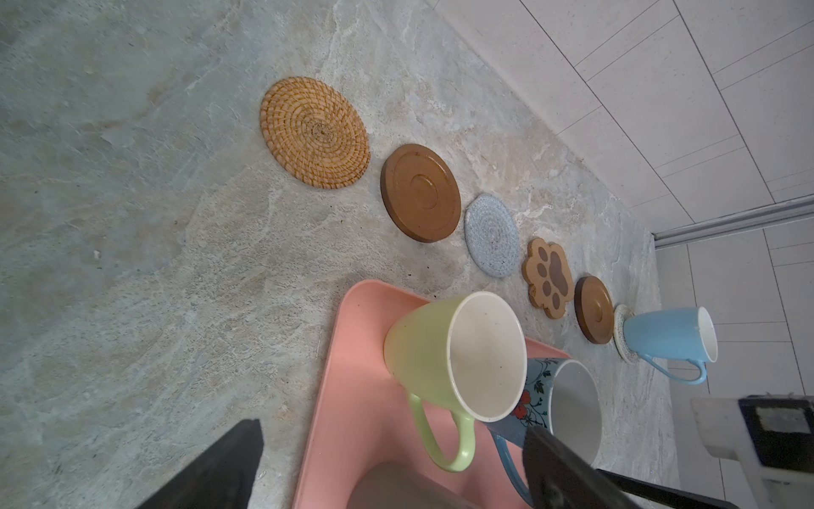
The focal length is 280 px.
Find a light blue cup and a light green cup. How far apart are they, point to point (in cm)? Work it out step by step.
Light blue cup: pixel (668, 333), depth ≈ 50.2 cm
Light green cup: pixel (462, 334), depth ≈ 25.7 cm
Difference across the image ≈ 42.6 cm
Depth difference = 50.2 - 25.7 = 24.5 cm
Straight-line distance = √(difference across the image² + depth difference²) = √(42.6² + 24.5²) = 49.1 cm
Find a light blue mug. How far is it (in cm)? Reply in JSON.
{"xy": [561, 389], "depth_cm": 26.0}
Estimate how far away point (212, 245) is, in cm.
21.7
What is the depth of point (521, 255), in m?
0.422
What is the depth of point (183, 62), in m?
0.231
